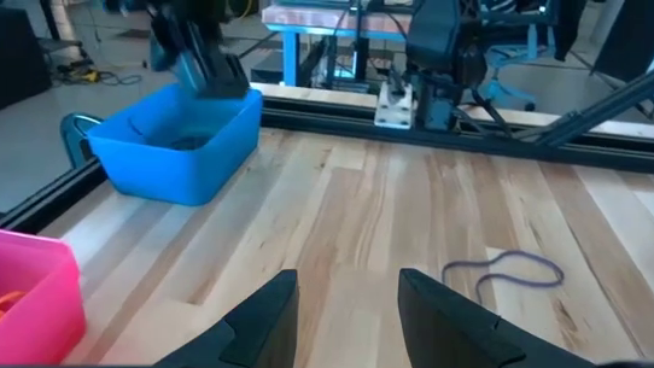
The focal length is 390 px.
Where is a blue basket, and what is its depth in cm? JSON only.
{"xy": [163, 167], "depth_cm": 37.2}
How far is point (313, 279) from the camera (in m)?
0.325
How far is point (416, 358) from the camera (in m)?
0.091
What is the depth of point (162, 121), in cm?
49.4
